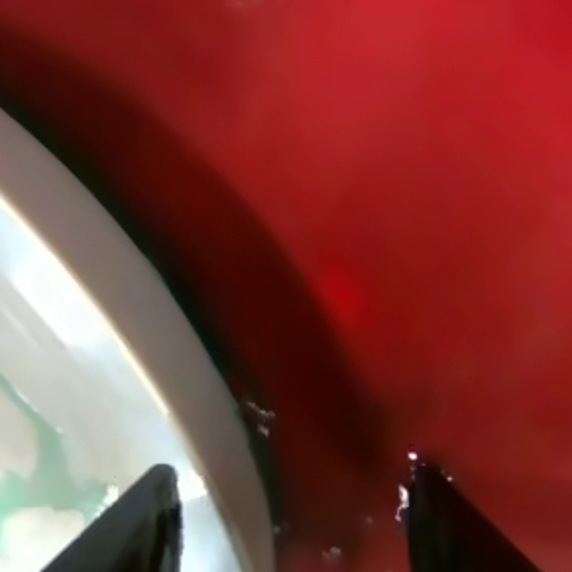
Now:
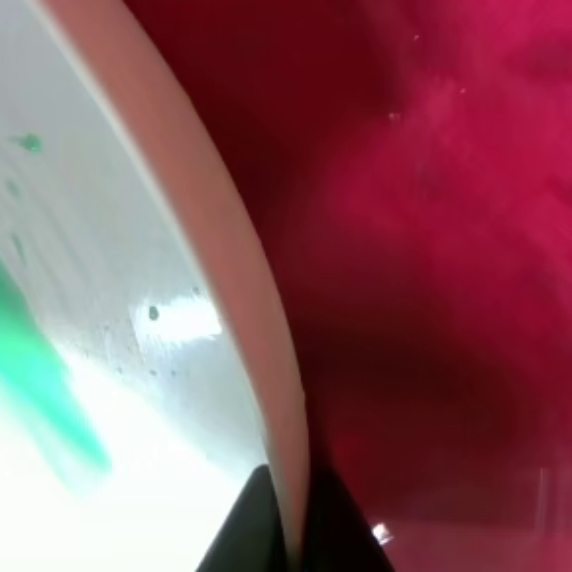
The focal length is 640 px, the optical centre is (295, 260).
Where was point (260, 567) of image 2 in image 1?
on the gripper
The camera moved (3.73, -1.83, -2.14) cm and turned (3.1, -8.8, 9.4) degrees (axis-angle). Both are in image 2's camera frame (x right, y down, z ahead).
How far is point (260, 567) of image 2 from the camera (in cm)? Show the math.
Match in image 1: it moves with the camera, so can't triangulate
Estimated depth ~ 6.4 cm
